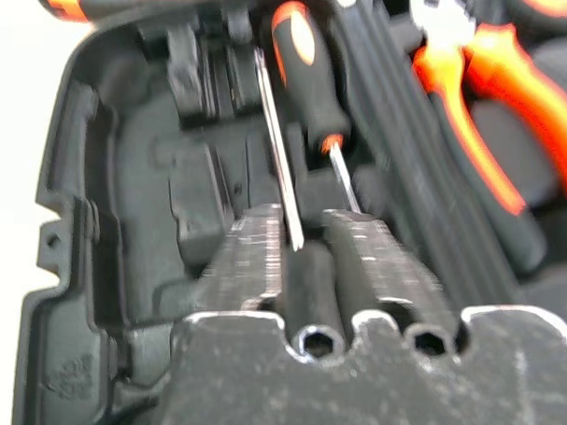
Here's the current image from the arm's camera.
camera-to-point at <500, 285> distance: 5 inches.
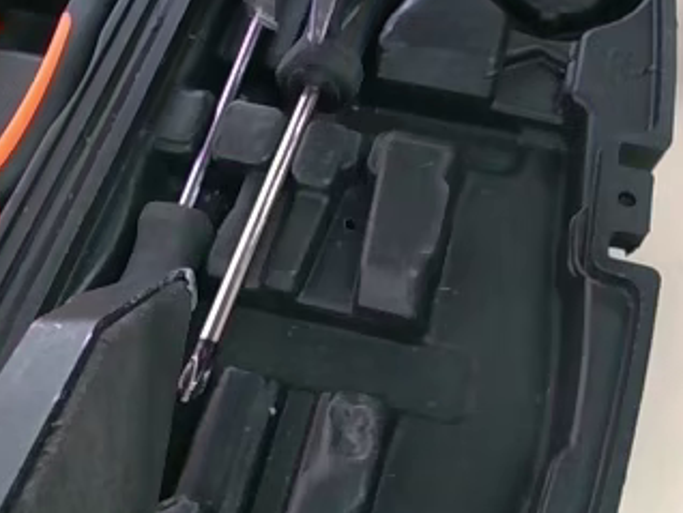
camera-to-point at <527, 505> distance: 7 inches.
